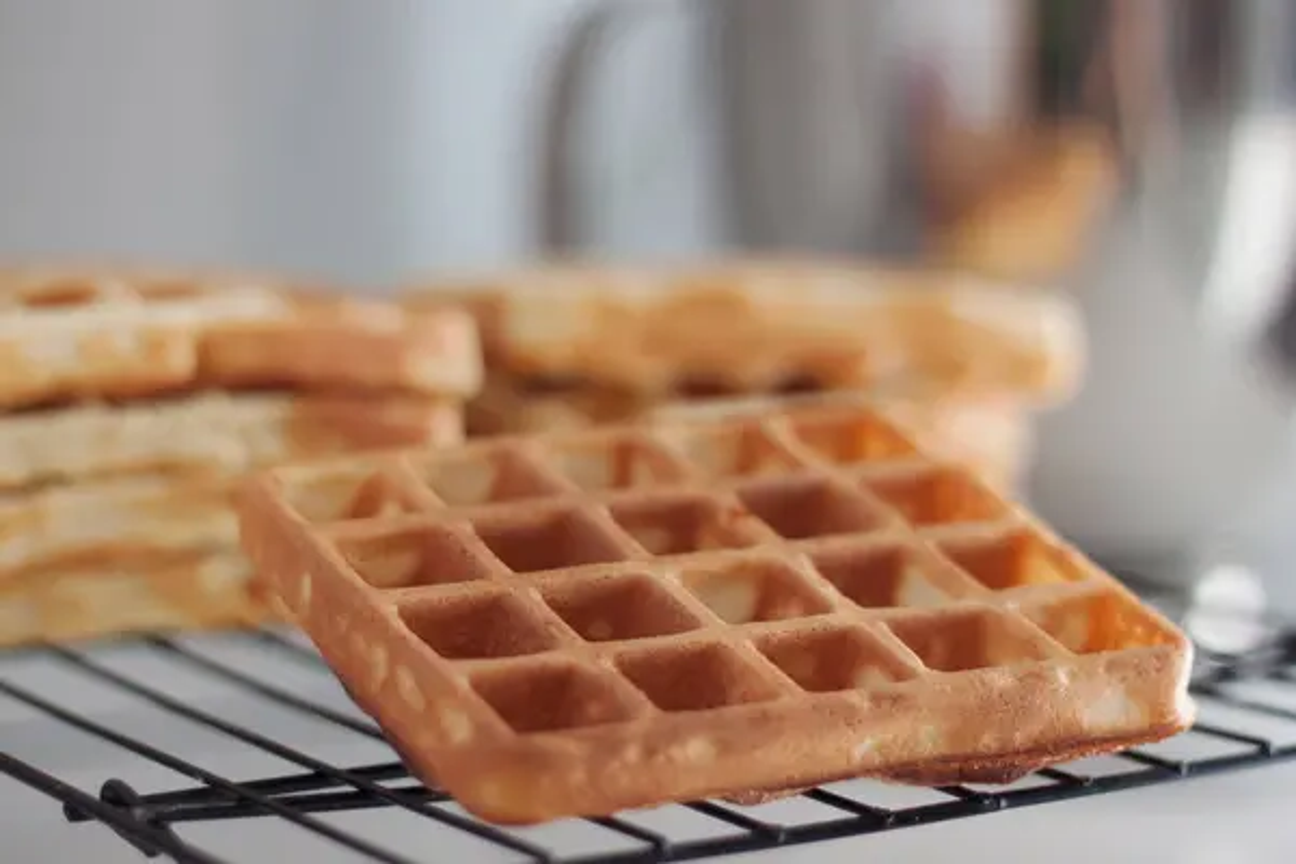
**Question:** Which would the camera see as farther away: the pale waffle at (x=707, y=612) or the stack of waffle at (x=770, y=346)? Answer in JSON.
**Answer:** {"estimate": "stack of waffle"}

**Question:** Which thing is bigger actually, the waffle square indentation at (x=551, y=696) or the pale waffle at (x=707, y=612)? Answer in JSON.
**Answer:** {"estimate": "pale waffle"}

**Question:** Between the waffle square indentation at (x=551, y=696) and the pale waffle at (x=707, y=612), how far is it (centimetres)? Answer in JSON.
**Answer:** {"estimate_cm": 3}

